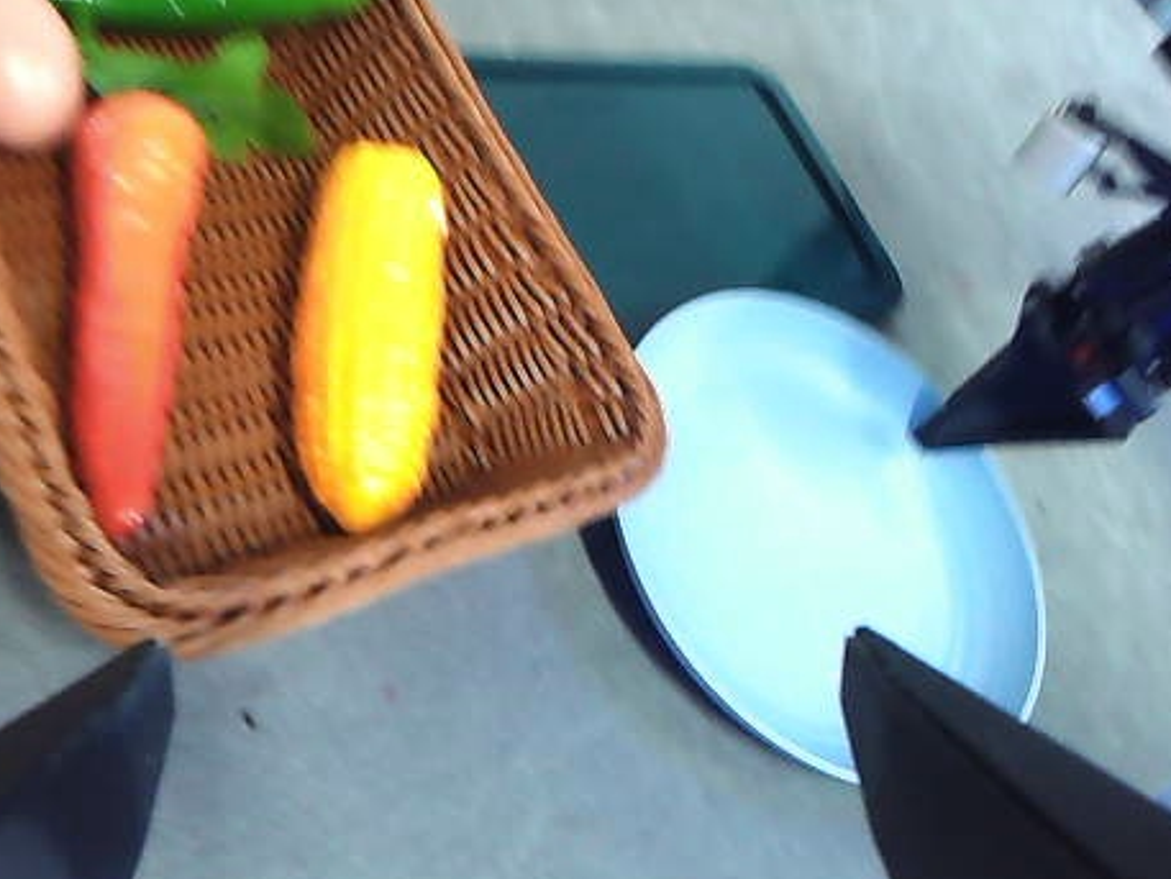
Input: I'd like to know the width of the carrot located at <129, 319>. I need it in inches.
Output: roughly 1.2 in
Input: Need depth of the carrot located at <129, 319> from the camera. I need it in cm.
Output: roughly 32.9 cm
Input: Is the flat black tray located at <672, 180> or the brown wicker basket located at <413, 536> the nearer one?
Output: the brown wicker basket
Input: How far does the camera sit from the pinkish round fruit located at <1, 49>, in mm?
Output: roughly 346 mm
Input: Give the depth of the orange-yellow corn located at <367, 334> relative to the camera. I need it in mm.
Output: roughly 348 mm
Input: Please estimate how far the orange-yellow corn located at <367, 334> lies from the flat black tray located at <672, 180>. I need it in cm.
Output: roughly 24.6 cm
